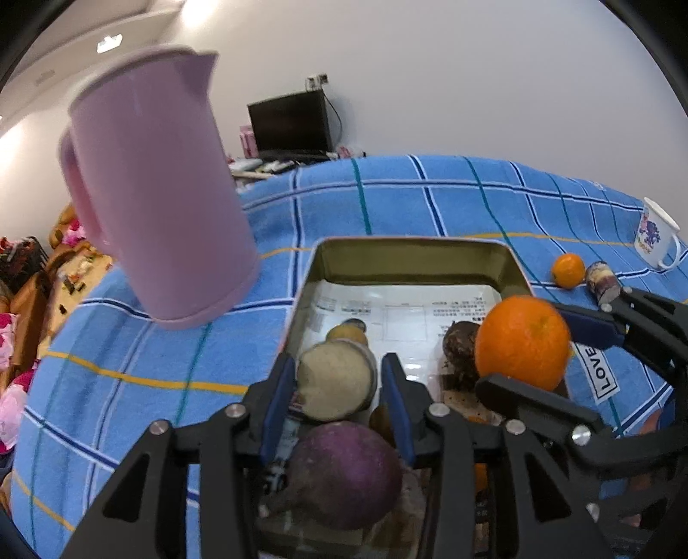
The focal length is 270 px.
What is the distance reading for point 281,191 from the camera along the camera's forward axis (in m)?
0.297

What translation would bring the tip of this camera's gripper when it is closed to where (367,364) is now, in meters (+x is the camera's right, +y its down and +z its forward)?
(0.013, -0.005, -0.021)

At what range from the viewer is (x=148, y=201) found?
13.8 centimetres

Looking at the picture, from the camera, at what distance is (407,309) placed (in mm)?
194

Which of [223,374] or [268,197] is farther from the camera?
[268,197]

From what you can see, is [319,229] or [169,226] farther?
[319,229]

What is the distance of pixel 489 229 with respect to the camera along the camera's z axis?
25.6 cm

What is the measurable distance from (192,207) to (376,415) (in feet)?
0.594

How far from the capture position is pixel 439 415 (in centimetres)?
7.3

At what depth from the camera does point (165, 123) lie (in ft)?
0.383

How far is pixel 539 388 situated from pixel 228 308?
0.226 m

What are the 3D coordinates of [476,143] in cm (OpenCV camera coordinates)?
(70.6, -76.3, 103.5)

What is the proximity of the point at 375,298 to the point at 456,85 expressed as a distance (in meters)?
1.359

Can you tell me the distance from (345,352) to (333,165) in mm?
272

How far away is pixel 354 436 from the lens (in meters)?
0.092

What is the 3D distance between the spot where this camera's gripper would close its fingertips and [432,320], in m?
0.089

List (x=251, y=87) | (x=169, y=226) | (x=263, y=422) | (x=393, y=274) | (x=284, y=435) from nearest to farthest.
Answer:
1. (x=263, y=422)
2. (x=284, y=435)
3. (x=169, y=226)
4. (x=393, y=274)
5. (x=251, y=87)

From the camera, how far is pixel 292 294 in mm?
225

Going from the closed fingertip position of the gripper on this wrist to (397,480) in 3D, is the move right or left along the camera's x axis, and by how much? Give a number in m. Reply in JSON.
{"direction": "right", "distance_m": 0.024}

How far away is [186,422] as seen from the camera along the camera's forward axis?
139 mm

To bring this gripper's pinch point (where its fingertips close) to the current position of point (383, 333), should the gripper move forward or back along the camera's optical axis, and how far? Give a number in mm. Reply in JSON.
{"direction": "forward", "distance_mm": 51}

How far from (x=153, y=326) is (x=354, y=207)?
24.5cm

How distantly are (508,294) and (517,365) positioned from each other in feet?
0.375

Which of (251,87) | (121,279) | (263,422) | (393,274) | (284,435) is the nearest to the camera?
(263,422)

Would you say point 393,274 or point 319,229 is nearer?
point 393,274

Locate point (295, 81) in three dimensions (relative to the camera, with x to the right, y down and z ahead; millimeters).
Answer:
(-293, -1500, 1381)

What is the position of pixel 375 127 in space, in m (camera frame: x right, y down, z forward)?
(0.228, -0.997, 1.326)
